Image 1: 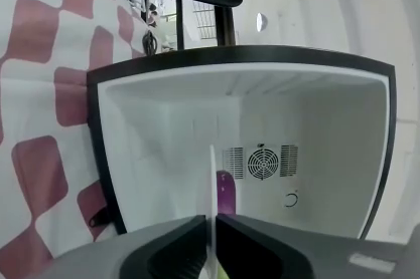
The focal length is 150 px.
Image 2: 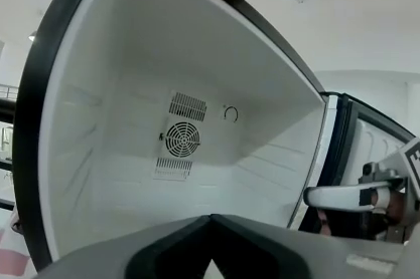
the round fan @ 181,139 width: 8 centimeters
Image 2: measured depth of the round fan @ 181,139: 36 centimeters
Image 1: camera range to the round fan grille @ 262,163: 39 centimeters
